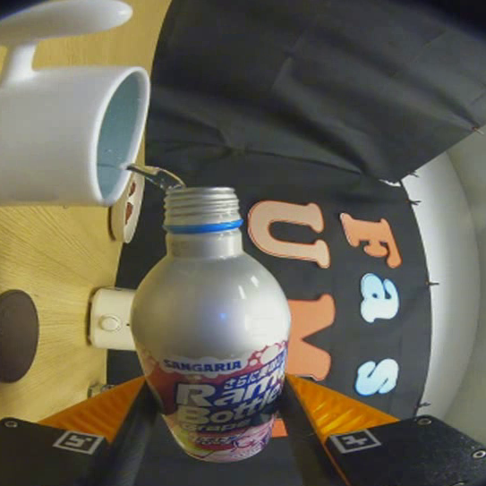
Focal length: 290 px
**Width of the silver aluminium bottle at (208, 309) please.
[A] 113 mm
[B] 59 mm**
B

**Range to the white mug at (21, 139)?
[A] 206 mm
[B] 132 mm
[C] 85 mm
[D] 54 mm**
C

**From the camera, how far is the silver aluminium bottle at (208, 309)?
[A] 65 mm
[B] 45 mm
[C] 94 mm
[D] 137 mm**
C

